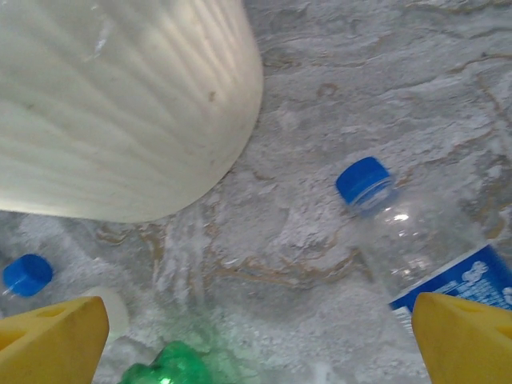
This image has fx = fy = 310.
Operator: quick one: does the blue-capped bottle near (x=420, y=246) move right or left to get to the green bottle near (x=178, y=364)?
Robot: left
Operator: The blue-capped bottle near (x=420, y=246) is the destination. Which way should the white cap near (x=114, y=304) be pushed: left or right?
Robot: right
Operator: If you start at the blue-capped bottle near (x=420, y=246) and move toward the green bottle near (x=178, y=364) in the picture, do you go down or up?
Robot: down
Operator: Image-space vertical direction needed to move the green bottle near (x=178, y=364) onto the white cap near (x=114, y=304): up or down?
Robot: up
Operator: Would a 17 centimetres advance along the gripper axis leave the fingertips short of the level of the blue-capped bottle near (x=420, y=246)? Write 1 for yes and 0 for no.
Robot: 0
